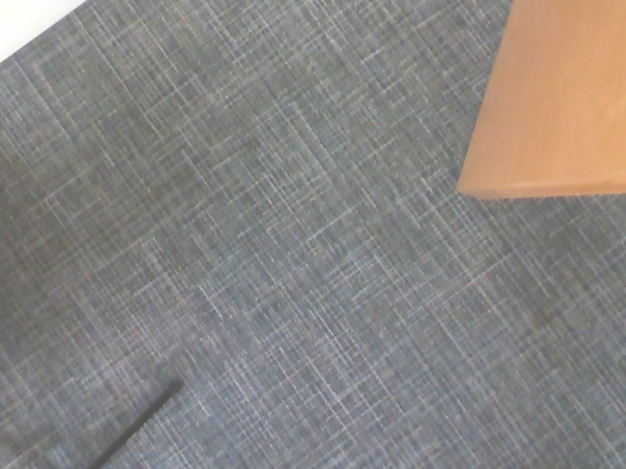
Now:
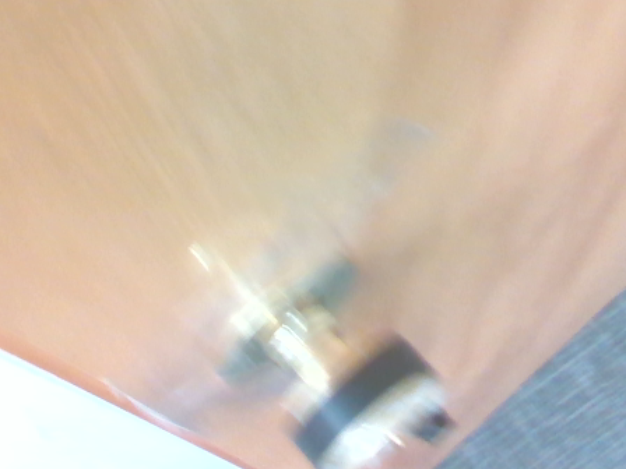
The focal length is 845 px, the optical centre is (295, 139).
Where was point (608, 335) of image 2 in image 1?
out of view
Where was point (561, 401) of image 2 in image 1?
out of view
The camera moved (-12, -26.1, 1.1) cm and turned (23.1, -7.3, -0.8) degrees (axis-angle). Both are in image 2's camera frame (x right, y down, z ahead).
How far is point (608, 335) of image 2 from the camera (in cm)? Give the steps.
In image 1: out of view, so can't triangulate
Depth by eye ≈ 118.8 cm
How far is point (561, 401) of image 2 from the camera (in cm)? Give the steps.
In image 1: out of view, so can't triangulate
Depth by eye ≈ 115.5 cm
